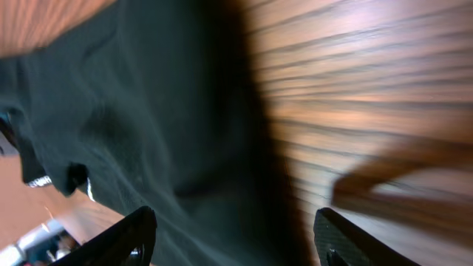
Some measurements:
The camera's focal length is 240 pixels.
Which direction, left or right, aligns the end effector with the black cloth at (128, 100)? I'd say left.
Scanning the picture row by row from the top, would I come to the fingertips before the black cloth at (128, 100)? No.
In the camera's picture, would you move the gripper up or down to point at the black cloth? Up, in the camera frame.
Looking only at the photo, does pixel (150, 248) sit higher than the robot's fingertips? No.
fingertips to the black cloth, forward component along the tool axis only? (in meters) Something like 0.069 m.
